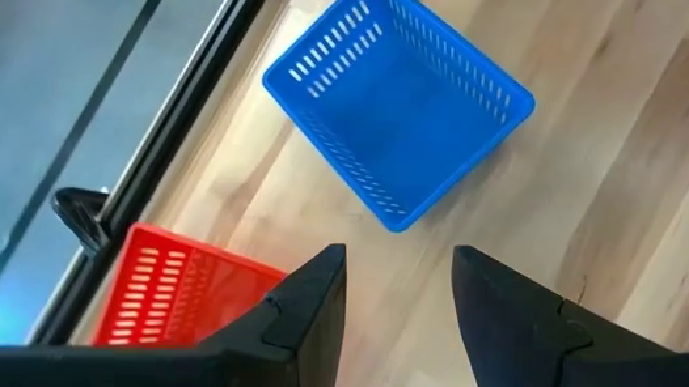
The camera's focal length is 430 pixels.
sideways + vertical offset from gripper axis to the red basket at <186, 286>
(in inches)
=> 6.4 in to the left; 5.5 in down
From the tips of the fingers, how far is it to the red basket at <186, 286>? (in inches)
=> approx. 11.7 in
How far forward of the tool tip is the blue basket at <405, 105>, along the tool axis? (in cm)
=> approx. 23.0 cm
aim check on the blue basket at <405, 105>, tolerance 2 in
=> yes
